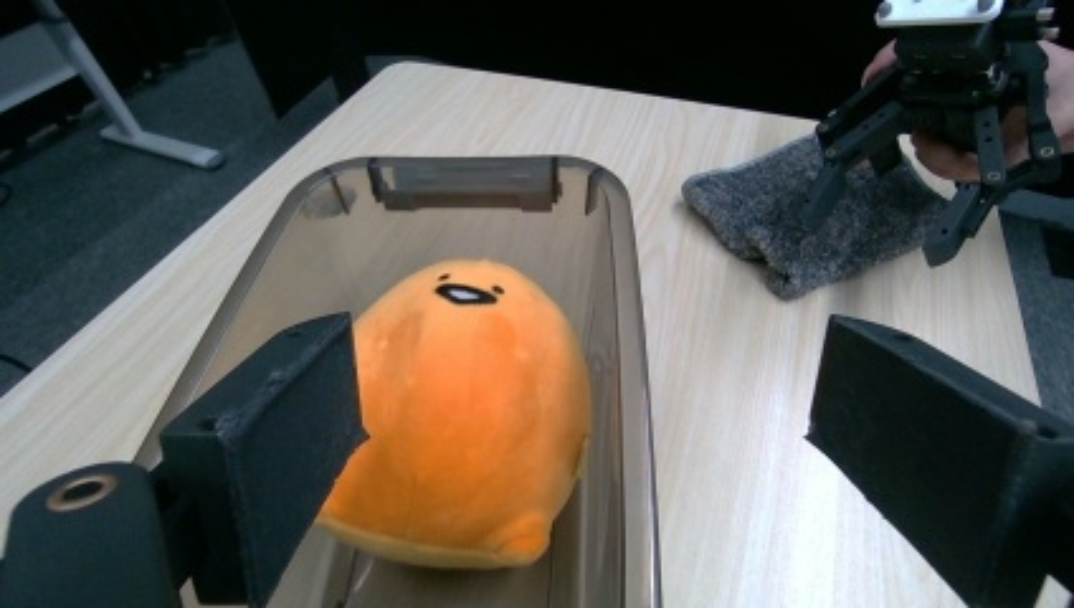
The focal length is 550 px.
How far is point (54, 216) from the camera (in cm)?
158.2
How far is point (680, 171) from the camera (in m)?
0.474
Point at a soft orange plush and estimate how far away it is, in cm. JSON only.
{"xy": [457, 480], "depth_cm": 20.4}
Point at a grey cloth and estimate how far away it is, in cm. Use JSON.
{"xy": [748, 198], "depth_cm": 40.9}
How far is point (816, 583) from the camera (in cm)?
25.9
